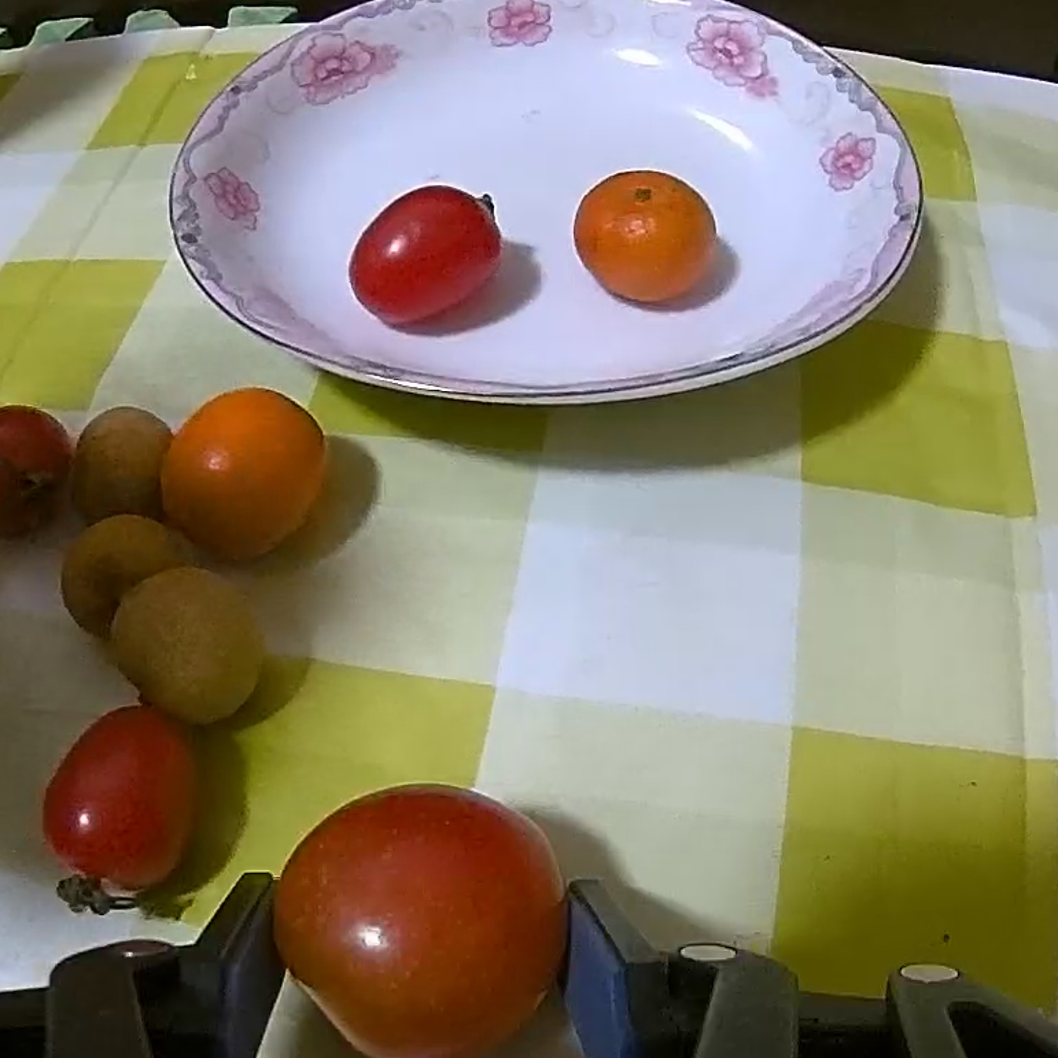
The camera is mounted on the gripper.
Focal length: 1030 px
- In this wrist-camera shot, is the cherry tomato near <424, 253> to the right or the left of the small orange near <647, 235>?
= left
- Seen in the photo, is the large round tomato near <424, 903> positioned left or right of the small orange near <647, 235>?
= left
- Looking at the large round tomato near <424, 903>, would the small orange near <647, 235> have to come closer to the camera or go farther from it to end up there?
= closer
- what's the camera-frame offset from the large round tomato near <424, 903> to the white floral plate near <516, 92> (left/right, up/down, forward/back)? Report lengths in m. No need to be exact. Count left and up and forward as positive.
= [-0.03, +0.19, +0.14]
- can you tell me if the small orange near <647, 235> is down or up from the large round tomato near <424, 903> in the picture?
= up
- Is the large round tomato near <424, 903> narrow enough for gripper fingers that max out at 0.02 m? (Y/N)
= N
